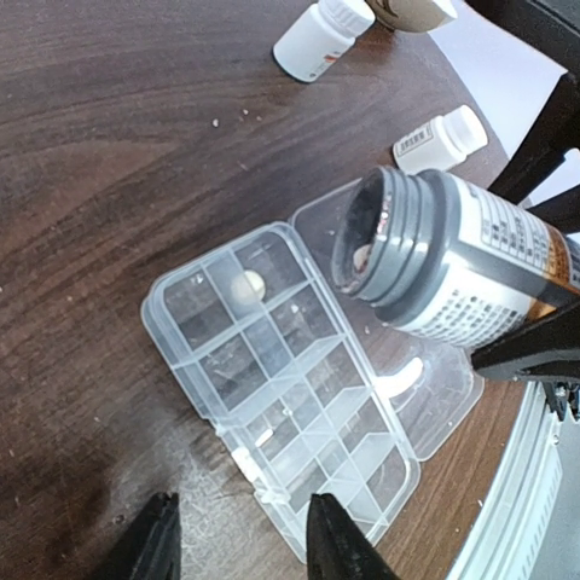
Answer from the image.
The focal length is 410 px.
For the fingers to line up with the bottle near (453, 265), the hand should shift 54 millimeters to the right.
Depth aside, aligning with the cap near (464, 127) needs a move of 133 millimeters to the right and 99 millimeters up.
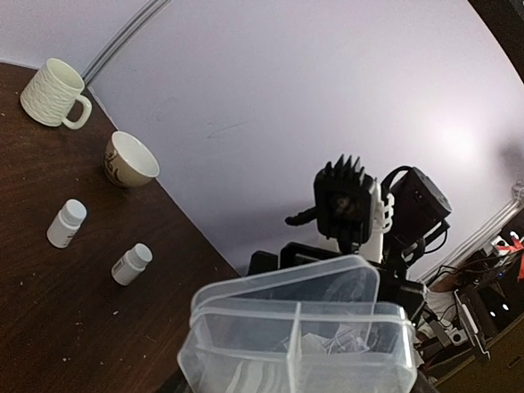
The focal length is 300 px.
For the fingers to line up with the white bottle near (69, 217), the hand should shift 257 millimeters to the left.
